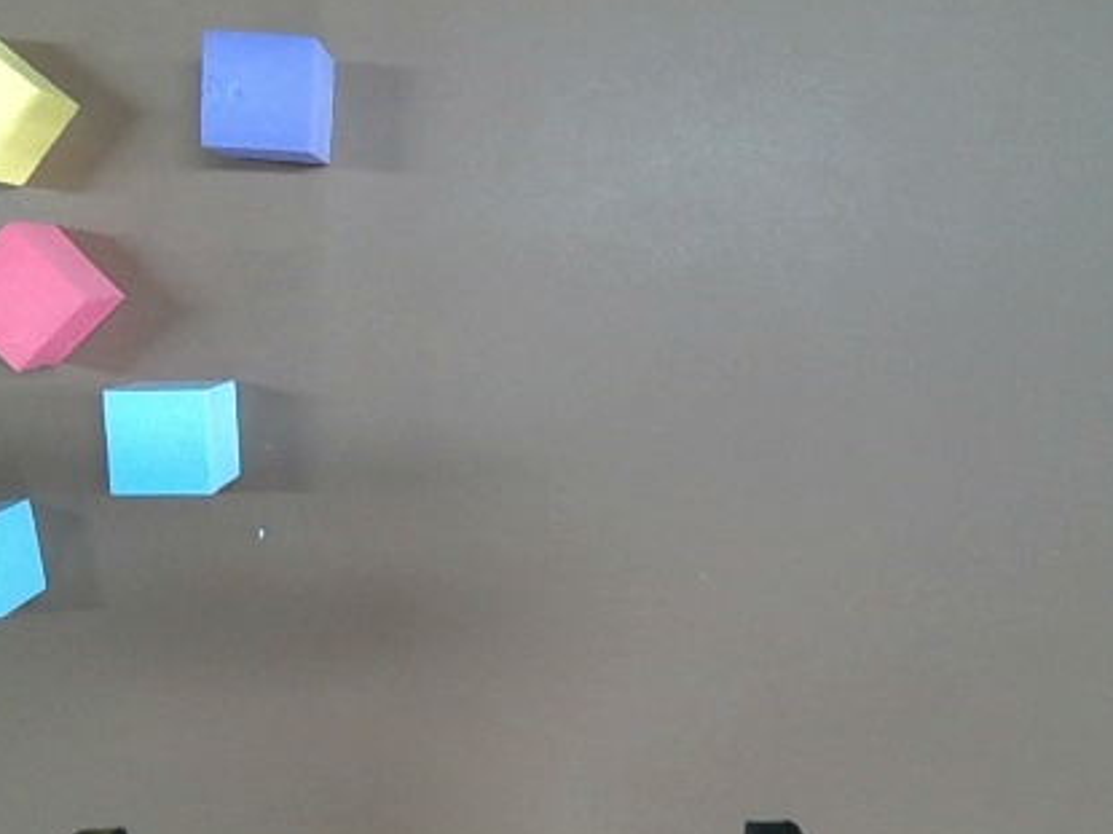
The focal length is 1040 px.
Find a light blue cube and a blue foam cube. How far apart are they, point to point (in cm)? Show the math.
Light blue cube: at (170, 427), depth ≈ 57.9 cm
Blue foam cube: at (266, 79), depth ≈ 54.9 cm
Offset across the image ≈ 19.4 cm
Depth offset = 57.9 - 54.9 = 3.0 cm
Distance = √(offset across the image² + depth offset²) = √(19.4² + 3.0²) = 19.6 cm
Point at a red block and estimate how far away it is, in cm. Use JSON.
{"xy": [28, 293], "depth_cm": 56.8}
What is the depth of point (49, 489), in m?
0.649
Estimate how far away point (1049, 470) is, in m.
0.638
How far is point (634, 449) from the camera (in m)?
0.640
